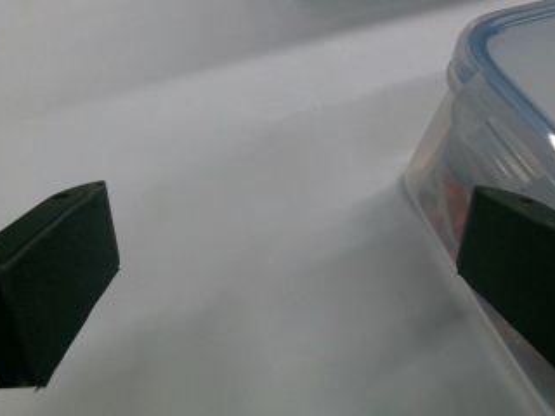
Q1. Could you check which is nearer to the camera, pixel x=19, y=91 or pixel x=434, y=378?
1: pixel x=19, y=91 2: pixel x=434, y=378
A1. 2

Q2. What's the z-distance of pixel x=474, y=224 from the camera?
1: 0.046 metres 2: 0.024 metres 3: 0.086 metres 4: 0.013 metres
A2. 3

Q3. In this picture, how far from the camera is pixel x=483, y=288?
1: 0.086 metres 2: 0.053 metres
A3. 1

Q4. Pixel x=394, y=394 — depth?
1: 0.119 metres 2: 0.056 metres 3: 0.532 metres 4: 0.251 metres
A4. 1

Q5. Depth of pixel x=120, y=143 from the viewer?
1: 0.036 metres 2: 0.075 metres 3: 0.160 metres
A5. 3

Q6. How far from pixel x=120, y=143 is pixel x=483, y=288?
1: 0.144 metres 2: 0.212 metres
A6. 1

